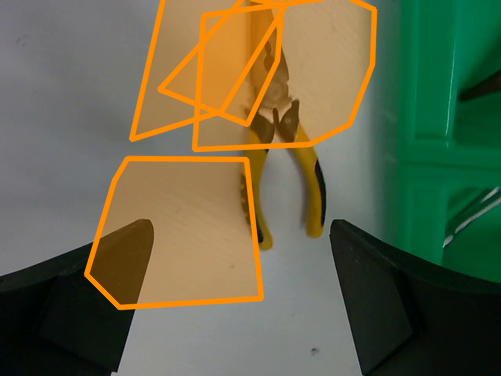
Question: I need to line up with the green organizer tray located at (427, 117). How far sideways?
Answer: Roughly 10.4 cm right.

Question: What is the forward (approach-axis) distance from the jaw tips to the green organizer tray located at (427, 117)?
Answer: Around 5.9 cm to go.

